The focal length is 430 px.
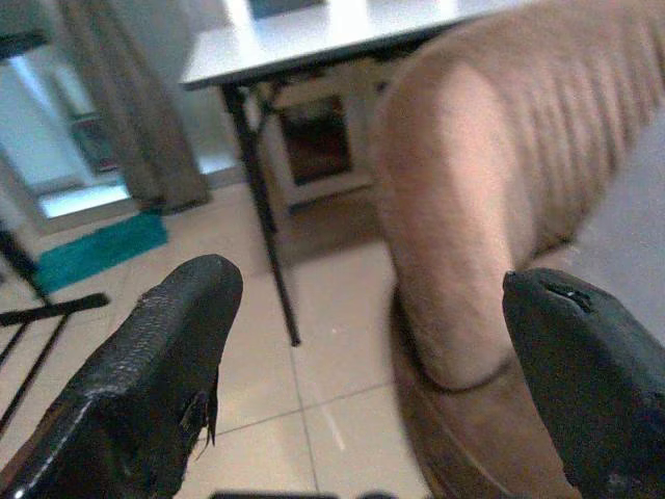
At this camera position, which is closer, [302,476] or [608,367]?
[608,367]

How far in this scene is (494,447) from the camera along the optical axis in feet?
1.605

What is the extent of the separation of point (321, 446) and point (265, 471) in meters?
0.122

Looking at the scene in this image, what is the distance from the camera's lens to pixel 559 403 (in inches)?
3.10

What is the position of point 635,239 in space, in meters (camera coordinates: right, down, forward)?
(0.293, -0.009, 0.417)

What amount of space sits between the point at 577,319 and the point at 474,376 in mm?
470

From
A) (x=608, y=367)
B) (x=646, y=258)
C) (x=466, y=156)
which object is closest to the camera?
(x=608, y=367)

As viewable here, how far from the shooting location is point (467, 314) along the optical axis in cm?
45.6

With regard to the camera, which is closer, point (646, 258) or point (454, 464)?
point (646, 258)

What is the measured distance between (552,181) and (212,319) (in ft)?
2.212

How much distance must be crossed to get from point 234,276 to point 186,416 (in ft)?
0.113

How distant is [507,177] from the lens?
59.3 cm

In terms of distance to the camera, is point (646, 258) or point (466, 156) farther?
point (466, 156)

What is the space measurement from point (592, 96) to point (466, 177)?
0.319 metres

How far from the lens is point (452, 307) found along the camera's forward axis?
0.453 m

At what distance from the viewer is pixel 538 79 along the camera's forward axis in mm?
620

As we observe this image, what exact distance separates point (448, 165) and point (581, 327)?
436 mm

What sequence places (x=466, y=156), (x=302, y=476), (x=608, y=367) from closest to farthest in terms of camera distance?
(x=608, y=367), (x=466, y=156), (x=302, y=476)

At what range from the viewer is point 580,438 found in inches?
2.87

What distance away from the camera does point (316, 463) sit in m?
0.857

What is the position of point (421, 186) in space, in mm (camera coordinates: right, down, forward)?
(93, -69, 476)

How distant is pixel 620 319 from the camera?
0.070 m

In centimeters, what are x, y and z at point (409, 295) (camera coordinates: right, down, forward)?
(8.1, 5.2, 47.7)
